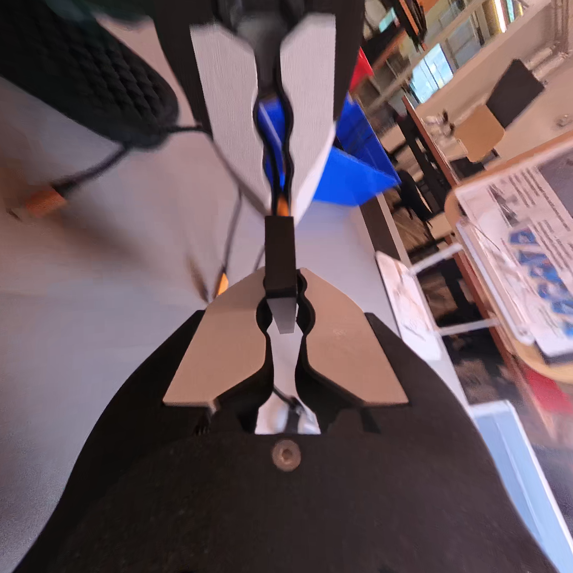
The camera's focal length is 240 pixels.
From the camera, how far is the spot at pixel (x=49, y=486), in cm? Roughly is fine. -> 12
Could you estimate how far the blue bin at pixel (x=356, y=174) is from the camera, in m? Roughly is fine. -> 0.37
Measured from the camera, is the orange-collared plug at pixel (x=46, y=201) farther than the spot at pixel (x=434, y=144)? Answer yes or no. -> no
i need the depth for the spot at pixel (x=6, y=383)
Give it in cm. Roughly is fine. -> 12
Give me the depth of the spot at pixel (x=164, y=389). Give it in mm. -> 66
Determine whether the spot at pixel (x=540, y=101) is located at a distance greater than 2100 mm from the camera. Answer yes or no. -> yes
